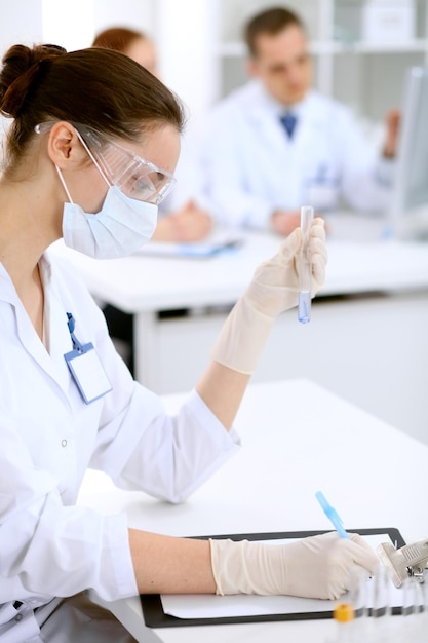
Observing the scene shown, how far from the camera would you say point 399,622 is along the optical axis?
961 millimetres

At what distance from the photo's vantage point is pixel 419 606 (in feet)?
3.03

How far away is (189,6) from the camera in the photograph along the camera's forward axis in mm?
4500

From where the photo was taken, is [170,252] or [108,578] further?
[170,252]

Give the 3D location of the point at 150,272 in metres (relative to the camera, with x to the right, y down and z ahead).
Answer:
(-0.19, -0.14, 2.56)

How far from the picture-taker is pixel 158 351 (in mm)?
2436

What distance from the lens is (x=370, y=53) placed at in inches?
193

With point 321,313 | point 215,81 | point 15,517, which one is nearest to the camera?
point 15,517

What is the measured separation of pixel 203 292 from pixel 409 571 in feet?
4.55

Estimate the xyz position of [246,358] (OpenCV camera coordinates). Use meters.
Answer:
(0.05, 0.06, 1.40)

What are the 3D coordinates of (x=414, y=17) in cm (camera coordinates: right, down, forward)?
(111, -169, 482)

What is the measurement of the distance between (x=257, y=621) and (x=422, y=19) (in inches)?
176

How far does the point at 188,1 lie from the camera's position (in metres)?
4.49

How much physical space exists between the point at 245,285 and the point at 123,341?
0.87 metres

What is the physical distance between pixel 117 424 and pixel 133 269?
1262mm

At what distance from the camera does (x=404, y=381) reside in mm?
2701

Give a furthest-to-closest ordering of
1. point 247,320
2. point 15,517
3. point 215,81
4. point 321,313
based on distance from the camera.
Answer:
point 215,81
point 321,313
point 247,320
point 15,517

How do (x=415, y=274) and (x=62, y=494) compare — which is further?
(x=415, y=274)

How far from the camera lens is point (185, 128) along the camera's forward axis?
1.29 metres

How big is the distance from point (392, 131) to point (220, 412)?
93.3 inches

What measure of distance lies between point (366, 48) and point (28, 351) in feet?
13.1

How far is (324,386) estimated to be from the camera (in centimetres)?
261

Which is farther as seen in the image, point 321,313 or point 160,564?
point 321,313
